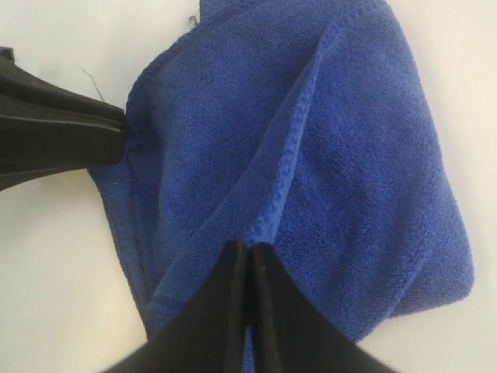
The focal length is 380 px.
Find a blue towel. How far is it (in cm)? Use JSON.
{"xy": [282, 128], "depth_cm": 17.3}
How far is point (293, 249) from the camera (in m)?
0.174
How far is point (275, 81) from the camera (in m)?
0.186
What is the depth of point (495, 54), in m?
0.191
